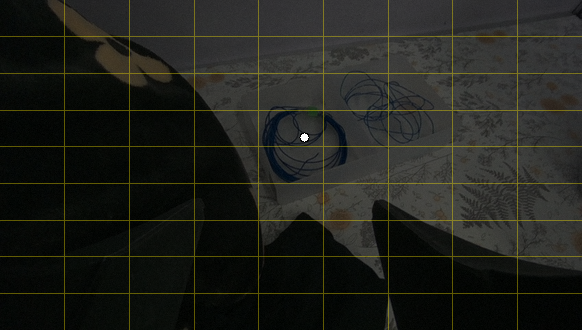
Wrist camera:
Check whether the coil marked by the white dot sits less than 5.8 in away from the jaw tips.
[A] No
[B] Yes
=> A
